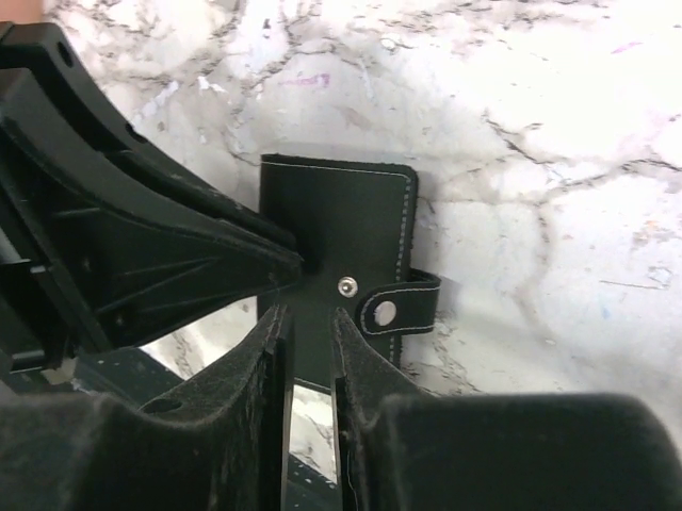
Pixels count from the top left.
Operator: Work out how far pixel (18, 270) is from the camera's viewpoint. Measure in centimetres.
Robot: approx. 13.8cm
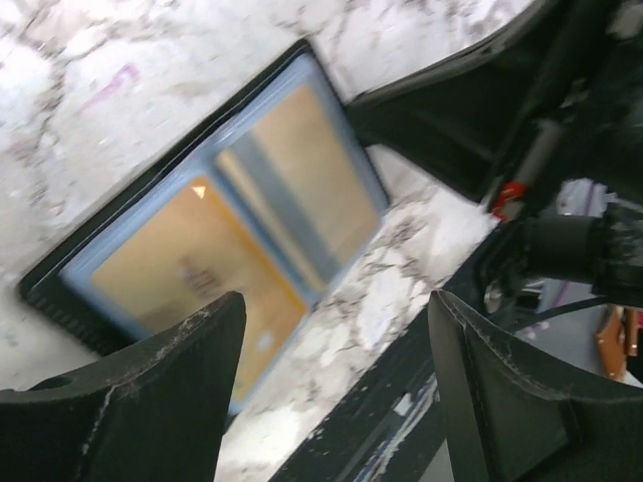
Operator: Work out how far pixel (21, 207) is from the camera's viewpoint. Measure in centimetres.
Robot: approx. 14.0cm
